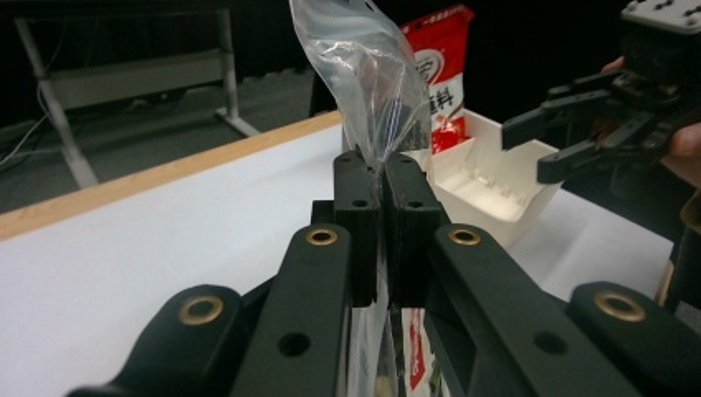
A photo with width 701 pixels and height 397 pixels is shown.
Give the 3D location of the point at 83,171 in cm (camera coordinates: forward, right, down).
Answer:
(148.7, -111.5, -11.6)

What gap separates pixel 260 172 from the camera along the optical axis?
0.508 m

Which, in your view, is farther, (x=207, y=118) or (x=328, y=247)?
(x=207, y=118)

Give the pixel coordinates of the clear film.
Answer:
(364, 75)

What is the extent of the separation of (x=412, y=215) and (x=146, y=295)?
32.9 cm

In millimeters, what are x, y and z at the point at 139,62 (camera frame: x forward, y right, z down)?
(1581, -936, -608)

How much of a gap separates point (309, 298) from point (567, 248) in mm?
481

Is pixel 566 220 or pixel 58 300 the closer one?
pixel 58 300

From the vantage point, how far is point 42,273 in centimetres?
33.5

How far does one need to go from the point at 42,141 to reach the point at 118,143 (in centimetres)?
33.1

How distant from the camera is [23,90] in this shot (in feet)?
5.304

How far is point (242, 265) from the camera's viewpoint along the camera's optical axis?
371 mm

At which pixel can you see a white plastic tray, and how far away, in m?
(486,184), 0.536 m

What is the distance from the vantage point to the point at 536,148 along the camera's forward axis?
1.550ft

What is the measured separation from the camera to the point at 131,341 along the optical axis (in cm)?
29.1

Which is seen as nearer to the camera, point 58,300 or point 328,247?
point 328,247

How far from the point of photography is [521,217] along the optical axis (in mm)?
388

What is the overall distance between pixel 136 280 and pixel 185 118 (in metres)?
1.902

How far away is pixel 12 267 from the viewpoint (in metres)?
0.338
